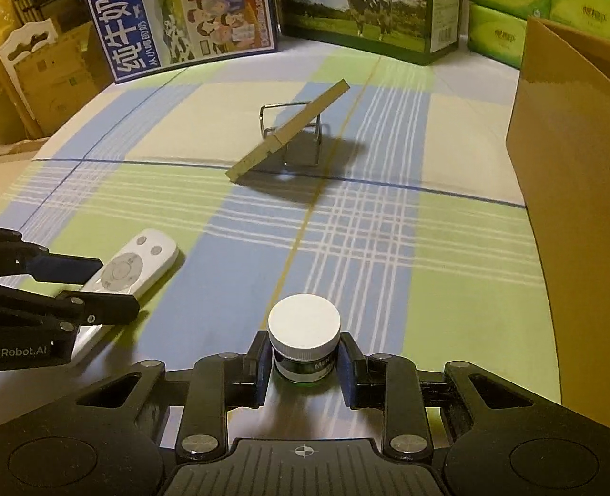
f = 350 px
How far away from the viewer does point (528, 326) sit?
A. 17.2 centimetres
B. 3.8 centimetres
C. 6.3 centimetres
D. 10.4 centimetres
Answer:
A
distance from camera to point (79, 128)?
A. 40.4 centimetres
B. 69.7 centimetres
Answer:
A
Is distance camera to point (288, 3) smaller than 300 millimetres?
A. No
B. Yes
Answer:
A
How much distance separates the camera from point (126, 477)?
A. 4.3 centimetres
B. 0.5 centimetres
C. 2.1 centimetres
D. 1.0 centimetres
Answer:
A
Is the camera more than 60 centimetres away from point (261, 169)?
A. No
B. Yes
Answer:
A
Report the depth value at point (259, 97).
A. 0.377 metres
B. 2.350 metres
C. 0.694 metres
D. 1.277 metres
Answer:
A
